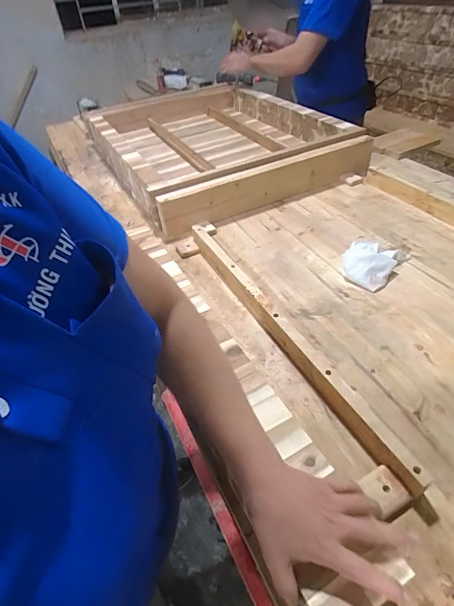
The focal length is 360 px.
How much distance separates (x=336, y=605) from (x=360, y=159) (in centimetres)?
107.7

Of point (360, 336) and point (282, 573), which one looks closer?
point (282, 573)

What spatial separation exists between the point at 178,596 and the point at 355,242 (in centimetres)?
110.6

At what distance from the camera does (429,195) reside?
0.93 meters

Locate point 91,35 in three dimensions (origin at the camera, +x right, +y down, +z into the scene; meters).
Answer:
(-0.856, -1.683, 2.266)

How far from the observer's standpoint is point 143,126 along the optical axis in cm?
140.5

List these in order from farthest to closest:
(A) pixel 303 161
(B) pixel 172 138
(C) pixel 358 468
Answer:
(B) pixel 172 138, (A) pixel 303 161, (C) pixel 358 468

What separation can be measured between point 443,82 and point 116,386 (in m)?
2.30

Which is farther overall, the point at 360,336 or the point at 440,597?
the point at 360,336

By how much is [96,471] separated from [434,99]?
7.723 ft

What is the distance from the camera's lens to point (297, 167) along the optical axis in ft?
3.41

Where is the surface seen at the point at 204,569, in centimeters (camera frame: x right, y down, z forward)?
(-6.9, 80.3, 108.6)

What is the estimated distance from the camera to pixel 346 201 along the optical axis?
3.334ft

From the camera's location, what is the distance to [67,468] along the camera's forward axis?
20.9 centimetres

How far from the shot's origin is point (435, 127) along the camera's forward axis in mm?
1970

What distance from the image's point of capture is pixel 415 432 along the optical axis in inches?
21.01

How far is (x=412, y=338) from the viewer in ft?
2.16

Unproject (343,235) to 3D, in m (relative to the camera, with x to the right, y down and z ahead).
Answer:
(0.292, -0.170, 0.903)

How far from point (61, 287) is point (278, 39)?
171.0 centimetres

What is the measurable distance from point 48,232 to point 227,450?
0.25 metres

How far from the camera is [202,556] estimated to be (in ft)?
3.64

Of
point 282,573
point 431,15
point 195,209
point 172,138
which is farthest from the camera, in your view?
point 431,15

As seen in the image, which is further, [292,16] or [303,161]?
[292,16]
